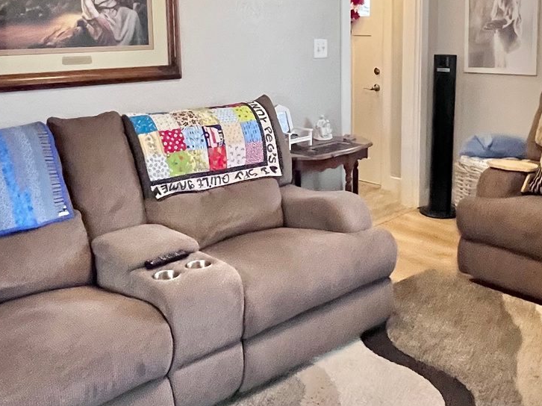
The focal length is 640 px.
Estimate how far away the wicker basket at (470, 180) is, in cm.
407.0
